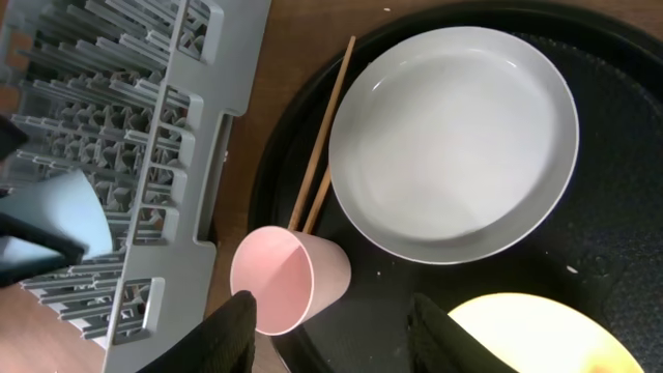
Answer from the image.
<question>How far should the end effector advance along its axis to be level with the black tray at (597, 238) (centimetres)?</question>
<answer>11.5 centimetres</answer>
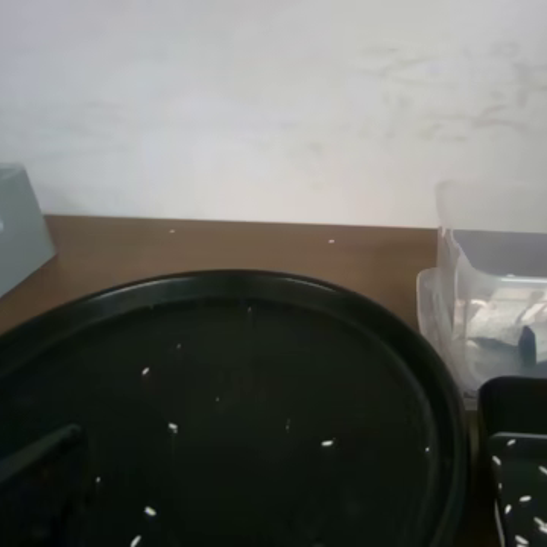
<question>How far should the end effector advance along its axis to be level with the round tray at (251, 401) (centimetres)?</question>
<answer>20.5 centimetres</answer>
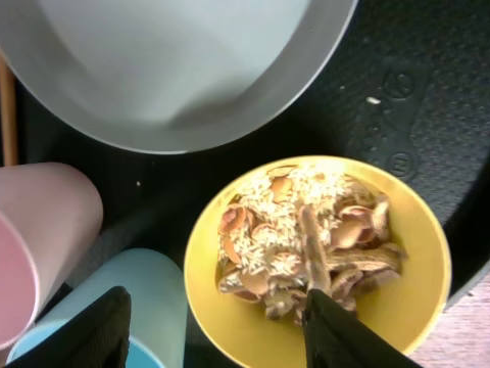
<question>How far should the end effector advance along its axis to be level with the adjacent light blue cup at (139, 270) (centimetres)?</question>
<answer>7.4 centimetres</answer>
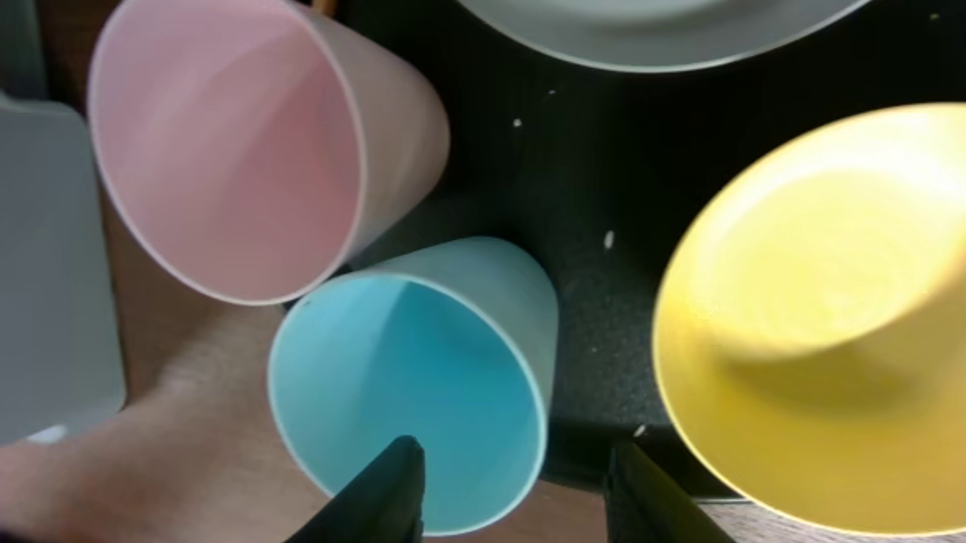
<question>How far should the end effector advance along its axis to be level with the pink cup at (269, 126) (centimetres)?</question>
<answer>9.8 centimetres</answer>
